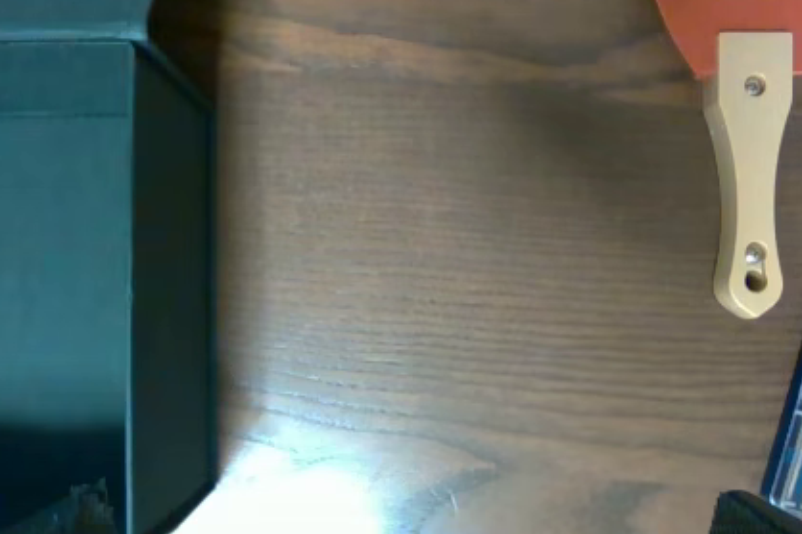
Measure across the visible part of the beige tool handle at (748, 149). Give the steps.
True size ~ 12.7 cm
Opposite edges: (748, 33), (748, 317)
Size in the image = 317 - 33 = 284 px
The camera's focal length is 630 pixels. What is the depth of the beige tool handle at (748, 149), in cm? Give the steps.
Depth = focal length * true size / size in the image = 630 * 12.7 / 284 = 28.2 cm
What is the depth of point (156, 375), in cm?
23.2
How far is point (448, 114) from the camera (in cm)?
29.4
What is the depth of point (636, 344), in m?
0.294
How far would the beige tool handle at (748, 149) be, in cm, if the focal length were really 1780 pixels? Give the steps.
Depth = focal length * true size / size in the image = 1780 * 12.7 / 284 = 79.6 cm
